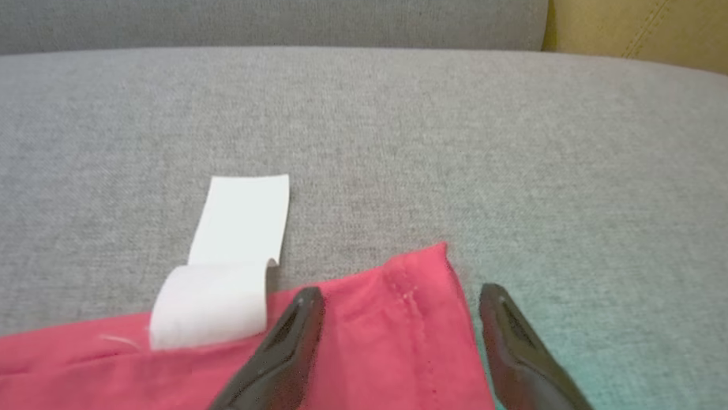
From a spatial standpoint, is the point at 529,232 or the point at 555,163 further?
the point at 555,163

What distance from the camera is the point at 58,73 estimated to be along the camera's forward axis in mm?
172

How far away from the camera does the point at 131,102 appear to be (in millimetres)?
157

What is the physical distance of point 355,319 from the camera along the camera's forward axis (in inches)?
3.99

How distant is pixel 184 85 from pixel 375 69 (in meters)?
0.079

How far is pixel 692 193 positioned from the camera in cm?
14.2

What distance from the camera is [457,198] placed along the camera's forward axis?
0.132m

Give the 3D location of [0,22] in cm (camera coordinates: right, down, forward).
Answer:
(-26.0, -13.0, 30.6)

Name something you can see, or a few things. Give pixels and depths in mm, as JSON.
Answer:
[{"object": "white tag", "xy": [228, 266], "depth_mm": 106}]

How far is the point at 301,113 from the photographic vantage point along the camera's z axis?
6.14 inches

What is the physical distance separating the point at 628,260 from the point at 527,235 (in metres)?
0.035

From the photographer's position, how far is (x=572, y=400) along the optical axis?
62 mm

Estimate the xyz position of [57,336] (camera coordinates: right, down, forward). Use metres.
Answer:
(-0.075, 0.032, 0.095)

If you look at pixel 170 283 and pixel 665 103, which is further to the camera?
pixel 665 103

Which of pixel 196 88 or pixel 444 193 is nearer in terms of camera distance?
pixel 444 193

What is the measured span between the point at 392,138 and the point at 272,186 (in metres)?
0.048

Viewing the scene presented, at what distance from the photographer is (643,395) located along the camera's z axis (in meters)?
0.094

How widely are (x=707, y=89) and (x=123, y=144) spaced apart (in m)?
0.271
